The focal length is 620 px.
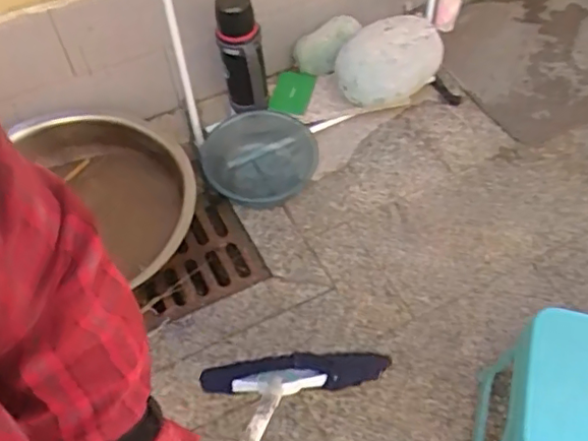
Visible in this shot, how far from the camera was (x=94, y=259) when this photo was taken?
37.9cm

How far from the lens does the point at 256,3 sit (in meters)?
1.571

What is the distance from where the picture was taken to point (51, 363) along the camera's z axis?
376 mm

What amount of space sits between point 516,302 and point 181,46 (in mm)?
946

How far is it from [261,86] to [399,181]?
416 millimetres

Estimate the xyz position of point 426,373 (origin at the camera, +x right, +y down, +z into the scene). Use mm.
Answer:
(270, 311, 1252)

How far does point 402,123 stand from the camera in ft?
5.382

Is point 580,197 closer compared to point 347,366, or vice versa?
point 347,366

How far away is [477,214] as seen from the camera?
1.462m

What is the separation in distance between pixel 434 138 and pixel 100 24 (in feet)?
2.863

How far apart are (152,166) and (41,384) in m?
1.225

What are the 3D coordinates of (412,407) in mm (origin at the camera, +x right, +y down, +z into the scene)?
(232, 368, 1208)

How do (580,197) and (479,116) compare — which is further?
(479,116)

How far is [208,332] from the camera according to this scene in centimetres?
135.7

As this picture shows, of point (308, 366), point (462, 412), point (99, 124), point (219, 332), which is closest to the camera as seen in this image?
point (308, 366)

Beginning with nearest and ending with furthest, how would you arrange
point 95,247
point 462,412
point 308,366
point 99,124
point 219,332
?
point 95,247, point 308,366, point 462,412, point 219,332, point 99,124

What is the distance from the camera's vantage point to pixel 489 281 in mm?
1367

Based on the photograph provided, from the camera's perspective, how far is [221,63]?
4.849ft

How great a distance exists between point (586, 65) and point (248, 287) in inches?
45.54

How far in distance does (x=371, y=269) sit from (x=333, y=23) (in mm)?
671

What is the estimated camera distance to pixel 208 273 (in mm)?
1452

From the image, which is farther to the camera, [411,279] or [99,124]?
[99,124]

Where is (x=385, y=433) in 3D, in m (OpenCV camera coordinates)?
(0.174, 0.407, 1.178)
